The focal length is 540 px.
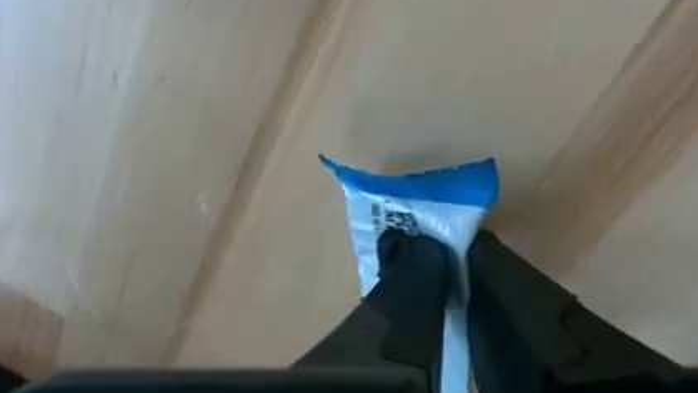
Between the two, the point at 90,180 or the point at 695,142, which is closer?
the point at 695,142

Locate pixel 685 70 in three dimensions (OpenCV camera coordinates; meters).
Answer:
(0.061, -0.023, 0.091)

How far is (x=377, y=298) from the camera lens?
7.7 centimetres

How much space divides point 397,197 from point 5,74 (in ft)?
0.322

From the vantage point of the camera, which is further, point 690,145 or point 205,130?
point 205,130

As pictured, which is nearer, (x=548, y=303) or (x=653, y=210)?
(x=548, y=303)

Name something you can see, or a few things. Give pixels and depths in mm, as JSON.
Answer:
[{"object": "blue-and-white candy bar", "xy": [402, 197], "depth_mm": 106}]

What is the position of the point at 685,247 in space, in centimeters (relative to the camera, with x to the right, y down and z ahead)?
(7.0, 1.1, 10.6)

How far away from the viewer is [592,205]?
107 mm

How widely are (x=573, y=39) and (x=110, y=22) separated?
9.6 cm

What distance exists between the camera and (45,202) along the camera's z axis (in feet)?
0.485

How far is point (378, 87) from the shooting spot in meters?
0.109

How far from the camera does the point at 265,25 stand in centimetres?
10.9

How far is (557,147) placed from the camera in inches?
4.09

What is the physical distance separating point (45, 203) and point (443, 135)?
10.6cm

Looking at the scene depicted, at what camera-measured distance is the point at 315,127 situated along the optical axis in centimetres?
11.7

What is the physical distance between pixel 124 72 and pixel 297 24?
43mm

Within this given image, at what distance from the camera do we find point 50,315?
0.168 metres
